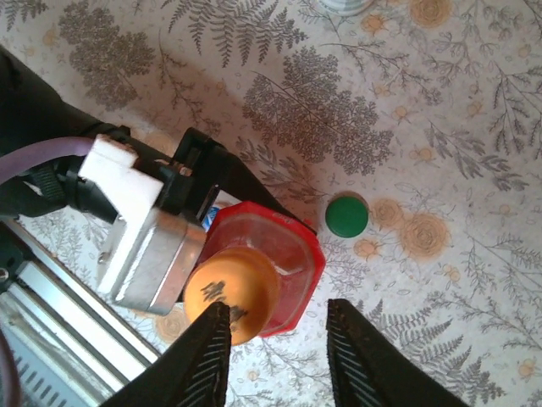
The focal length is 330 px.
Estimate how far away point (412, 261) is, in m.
0.314
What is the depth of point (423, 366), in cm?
31.1
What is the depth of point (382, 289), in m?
0.316
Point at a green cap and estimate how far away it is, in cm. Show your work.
Pixel: (347, 216)
Edge pixels: (347, 192), (347, 237)
Size in the image = 237 − 192 = 45 px
Real size ≈ 4.3 cm
Distance from the camera = focal length × real size ÷ size in the image = 330 × 4.3 ÷ 45 = 31.5 cm
